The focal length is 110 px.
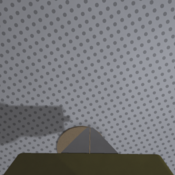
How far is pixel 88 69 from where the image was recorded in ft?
0.609

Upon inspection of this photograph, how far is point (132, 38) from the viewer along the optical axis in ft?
0.568

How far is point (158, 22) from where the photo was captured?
0.167 m

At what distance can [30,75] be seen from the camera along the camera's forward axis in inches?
7.48

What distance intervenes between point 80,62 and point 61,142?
152 millimetres

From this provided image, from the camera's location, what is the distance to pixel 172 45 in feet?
0.571

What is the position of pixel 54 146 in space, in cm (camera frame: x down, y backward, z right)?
(11.4, -22.2, -6.3)

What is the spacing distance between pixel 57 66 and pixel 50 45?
0.033m

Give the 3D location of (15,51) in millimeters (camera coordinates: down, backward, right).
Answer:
(-57, -181, -113)

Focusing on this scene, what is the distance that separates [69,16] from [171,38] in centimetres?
15.8

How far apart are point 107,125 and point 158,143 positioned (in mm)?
108

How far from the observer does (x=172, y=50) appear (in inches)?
6.92

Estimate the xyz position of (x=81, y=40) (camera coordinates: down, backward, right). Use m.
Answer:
(-0.073, -0.175, -0.009)

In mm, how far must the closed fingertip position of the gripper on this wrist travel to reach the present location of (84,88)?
72

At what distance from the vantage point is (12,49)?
0.181 m

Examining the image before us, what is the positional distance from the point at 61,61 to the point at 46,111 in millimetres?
93

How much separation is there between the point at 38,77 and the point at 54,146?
0.134m

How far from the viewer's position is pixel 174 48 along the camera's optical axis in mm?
175

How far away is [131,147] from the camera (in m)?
0.220
